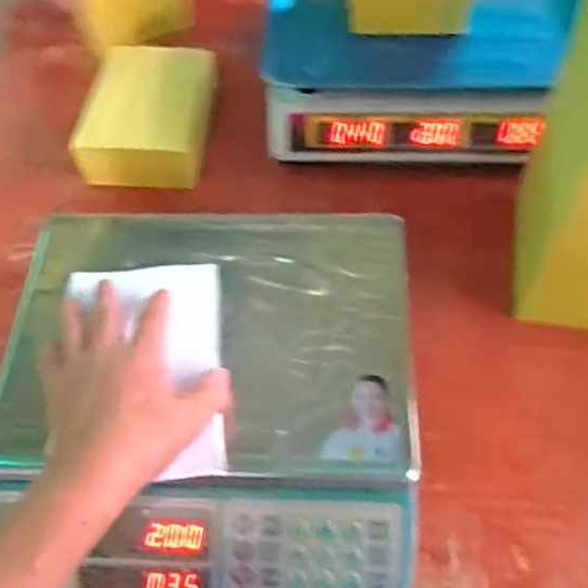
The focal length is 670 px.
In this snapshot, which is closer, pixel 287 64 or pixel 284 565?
pixel 284 565

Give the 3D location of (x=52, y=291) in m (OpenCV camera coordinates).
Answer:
(-0.191, 0.000, 0.526)

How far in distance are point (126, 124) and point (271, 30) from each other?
17.4 centimetres

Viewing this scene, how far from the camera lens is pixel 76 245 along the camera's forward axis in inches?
21.18

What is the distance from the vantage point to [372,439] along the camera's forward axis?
1.427 feet

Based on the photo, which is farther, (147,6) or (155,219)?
(147,6)

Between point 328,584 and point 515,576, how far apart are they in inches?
5.76

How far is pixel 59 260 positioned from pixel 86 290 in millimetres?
58

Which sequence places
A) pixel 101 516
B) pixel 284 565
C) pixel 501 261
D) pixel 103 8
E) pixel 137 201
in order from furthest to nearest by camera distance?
pixel 103 8, pixel 137 201, pixel 501 261, pixel 284 565, pixel 101 516

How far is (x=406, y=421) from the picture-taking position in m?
0.45

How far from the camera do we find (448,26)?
66.7 centimetres

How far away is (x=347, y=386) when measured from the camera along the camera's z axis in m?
0.46

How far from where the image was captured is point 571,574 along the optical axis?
47.6cm

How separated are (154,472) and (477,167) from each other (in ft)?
1.60

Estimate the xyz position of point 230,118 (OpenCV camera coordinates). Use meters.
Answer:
(-0.071, -0.189, 0.747)

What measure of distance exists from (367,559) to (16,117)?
0.63 m

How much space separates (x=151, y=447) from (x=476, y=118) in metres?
0.46

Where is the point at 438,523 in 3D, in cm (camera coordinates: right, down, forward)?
(11.0, 17.7, 50.1)

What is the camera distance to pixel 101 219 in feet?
1.78

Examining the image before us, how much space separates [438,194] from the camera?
2.302 feet

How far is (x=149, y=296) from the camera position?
0.48 m

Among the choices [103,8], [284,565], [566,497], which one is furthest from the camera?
[103,8]

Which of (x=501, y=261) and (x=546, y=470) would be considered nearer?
(x=546, y=470)
